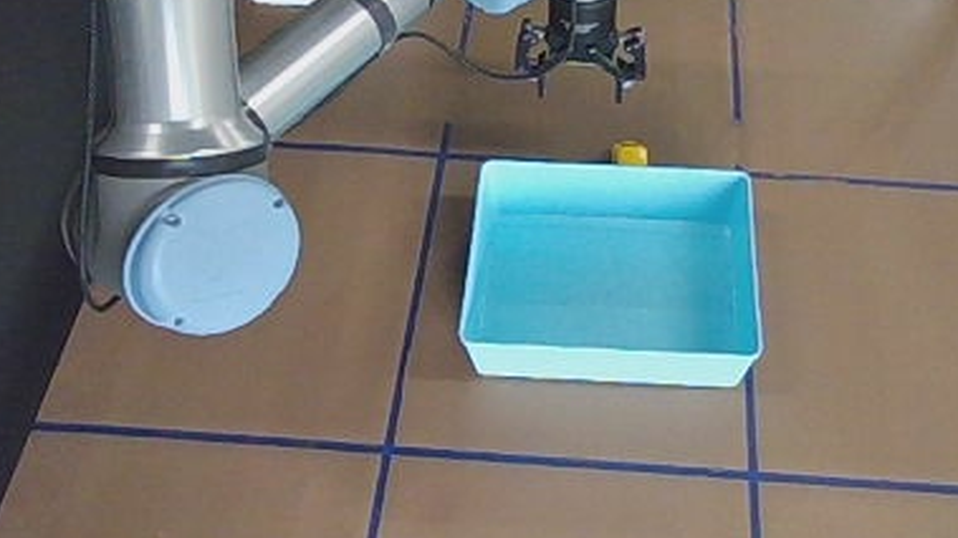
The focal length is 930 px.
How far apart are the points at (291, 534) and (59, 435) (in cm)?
29.4
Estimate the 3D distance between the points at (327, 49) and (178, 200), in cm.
27.0
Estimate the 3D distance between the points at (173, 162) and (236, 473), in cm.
51.9
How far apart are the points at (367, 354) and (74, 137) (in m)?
0.537
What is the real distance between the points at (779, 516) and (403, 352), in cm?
45.6
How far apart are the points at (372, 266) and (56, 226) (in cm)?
44.7
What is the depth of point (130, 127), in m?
0.628
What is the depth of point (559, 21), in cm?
100.1
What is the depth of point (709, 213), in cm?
118.5
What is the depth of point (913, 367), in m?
1.083
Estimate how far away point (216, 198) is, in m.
0.616
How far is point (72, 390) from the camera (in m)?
1.062
